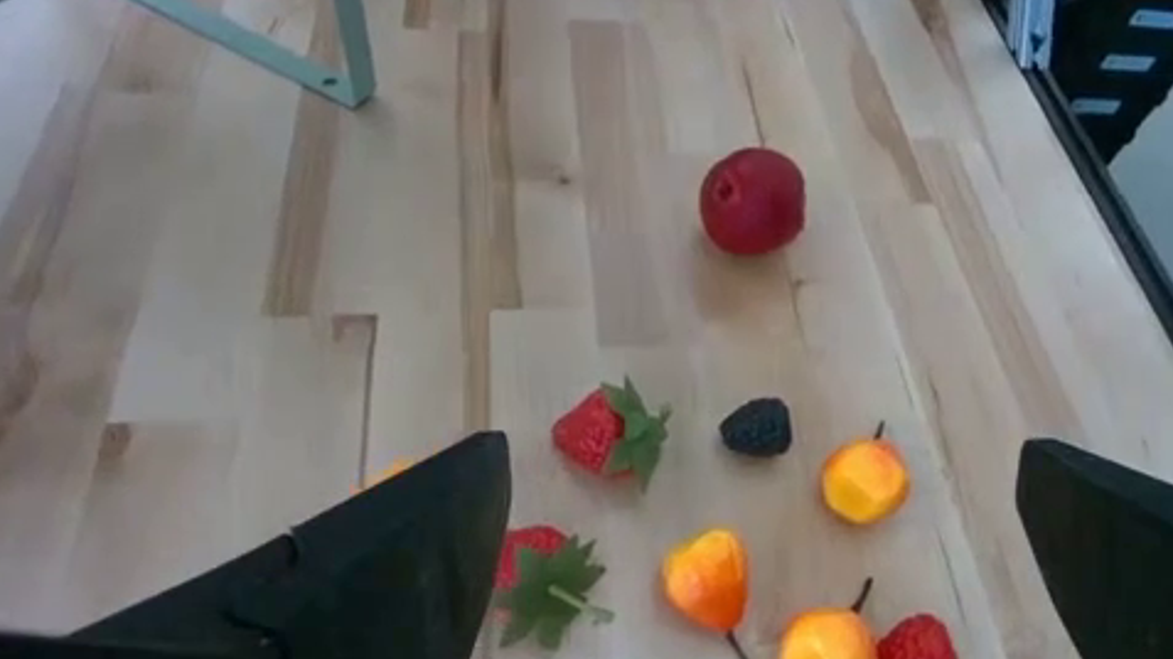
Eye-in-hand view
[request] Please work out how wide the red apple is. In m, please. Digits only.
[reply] 0.044
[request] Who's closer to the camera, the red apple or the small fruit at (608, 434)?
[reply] small fruit
